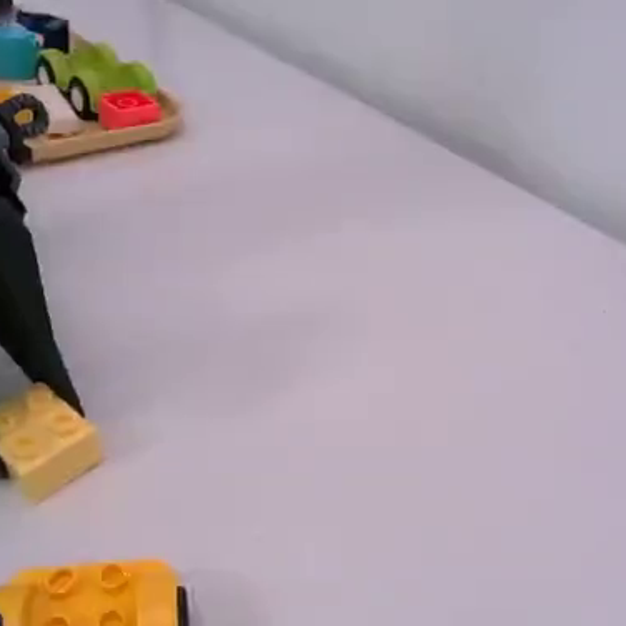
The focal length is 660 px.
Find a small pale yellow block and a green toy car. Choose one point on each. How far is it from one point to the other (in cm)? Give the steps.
Small pale yellow block: pixel (45, 443), depth ≈ 24.5 cm
Green toy car: pixel (87, 72), depth ≈ 47.5 cm
Gap in the image plane ≈ 26.5 cm
Depth gap = 47.5 - 24.5 = 23.0 cm
Distance = sqrt(gap in the image plane^2 + depth gap^2) = sqrt(26.5^2 + 23.0^2) = 35.1 cm
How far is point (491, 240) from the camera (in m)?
0.431
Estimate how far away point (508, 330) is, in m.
0.361
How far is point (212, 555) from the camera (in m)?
0.242
